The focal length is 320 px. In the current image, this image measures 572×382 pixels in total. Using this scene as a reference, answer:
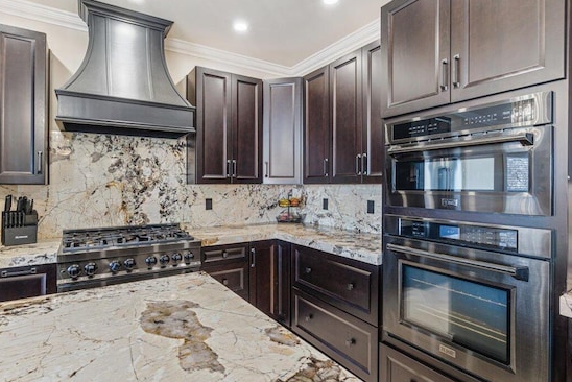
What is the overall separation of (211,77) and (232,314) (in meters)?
2.56

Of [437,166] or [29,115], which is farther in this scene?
[29,115]

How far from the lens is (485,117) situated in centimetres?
152

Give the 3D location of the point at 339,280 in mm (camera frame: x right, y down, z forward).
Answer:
(390, 651, 2373)

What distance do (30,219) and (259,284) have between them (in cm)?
186

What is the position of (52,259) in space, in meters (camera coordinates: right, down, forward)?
(-1.53, 0.45, 2.07)

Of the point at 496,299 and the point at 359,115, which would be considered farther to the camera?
the point at 359,115

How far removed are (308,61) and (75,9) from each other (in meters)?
2.21

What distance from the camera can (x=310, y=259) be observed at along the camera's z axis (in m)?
2.67

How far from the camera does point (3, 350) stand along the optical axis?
30.5 inches

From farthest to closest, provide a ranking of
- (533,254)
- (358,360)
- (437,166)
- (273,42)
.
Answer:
(273,42) > (358,360) > (437,166) > (533,254)

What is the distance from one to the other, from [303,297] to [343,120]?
1.54 meters

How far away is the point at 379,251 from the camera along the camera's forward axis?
6.96ft

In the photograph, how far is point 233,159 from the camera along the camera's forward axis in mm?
3149

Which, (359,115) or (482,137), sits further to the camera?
(359,115)

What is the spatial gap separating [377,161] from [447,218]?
83cm

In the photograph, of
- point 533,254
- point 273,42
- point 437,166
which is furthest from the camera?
point 273,42

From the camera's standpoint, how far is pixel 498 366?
4.83 feet

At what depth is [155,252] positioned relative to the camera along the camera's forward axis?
2.41 metres

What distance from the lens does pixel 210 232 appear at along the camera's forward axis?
300cm

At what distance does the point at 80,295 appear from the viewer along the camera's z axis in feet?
3.83

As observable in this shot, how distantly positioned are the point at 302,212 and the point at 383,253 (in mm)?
1913

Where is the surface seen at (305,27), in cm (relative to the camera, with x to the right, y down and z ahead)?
(17, -144, 283)
